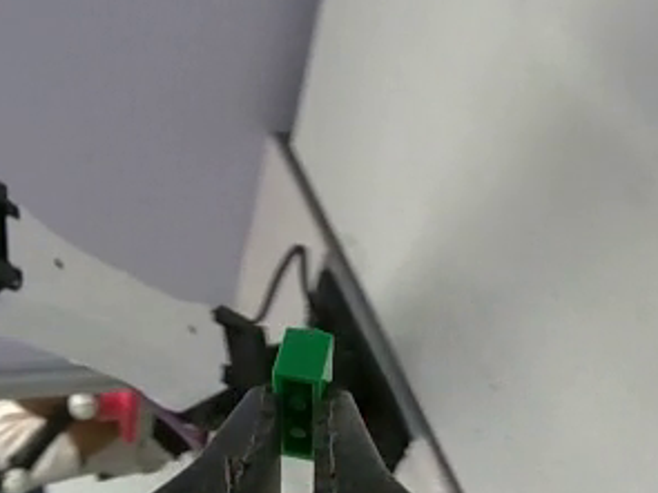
How much farther from the viewer is the point at [59, 208] than the glossy green brick @ [302, 371] in cm? Digits only.
75.0
How much farther from the viewer is the point at [221, 237] than the point at [563, 313] in cm? Digits only.
51.3
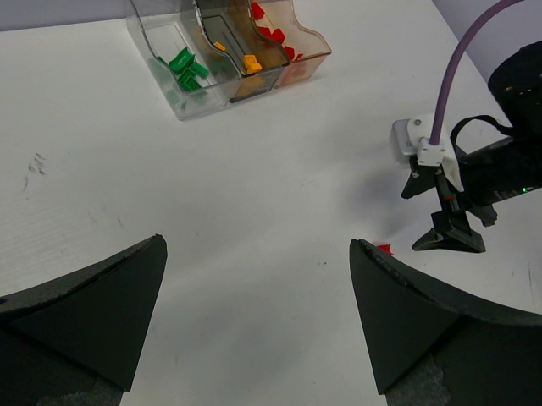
How much farther from the viewer is the dark grey container @ [253, 90] than the point at [149, 315] in cm? Digits only.
33.3
How much farther from the viewer is the point at [491, 238] than the point at [17, 211] in cm? Digits only.
24.6
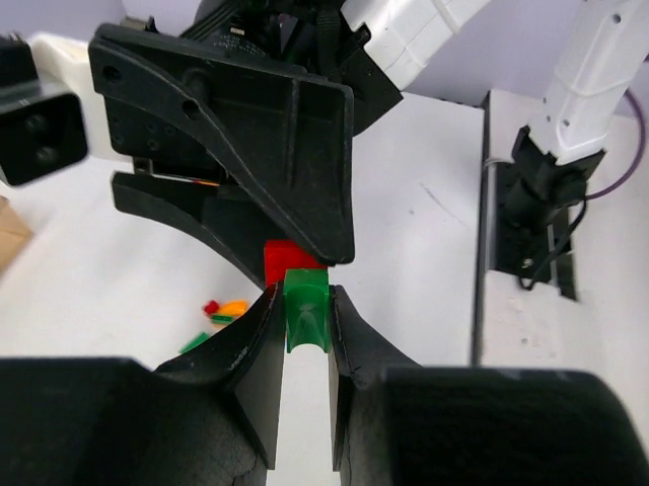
How much farther from the viewer is the point at [213, 297] than the green lego @ [305, 315] in cm? Digits only.
34.7
How much farther from the viewer is the point at [522, 248] than the point at [263, 223] in cm? Digits only.
31.5
